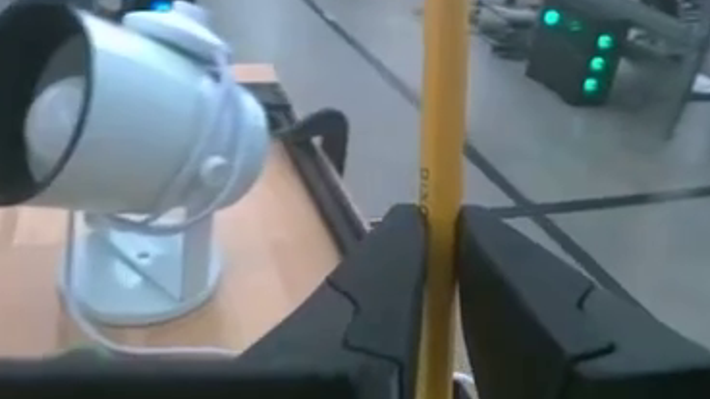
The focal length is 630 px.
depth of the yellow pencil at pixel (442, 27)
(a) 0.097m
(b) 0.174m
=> (a)
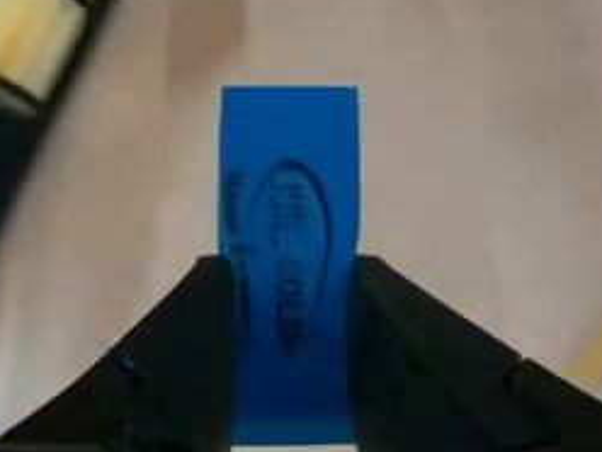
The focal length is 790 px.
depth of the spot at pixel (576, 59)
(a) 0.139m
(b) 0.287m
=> (b)
